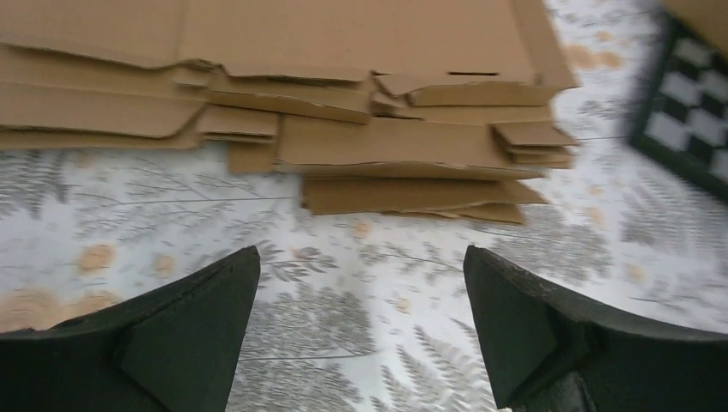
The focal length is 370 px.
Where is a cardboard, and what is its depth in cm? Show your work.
Pixel: (395, 148)
Edges: (279, 144), (502, 150)
Apparent span = sqrt((502 - 279)^2 + (150 - 144)^2) = 223 px
Real span: about 18.2 cm
Depth = focal length * real span / apparent span = 370 * 18.2 / 223 = 30.2 cm
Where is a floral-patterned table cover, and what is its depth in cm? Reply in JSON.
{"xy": [119, 218], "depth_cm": 26.7}
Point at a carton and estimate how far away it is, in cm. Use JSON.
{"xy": [456, 51], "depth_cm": 35.1}
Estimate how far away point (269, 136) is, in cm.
26.5
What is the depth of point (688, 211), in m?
0.36
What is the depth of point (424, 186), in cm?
26.9
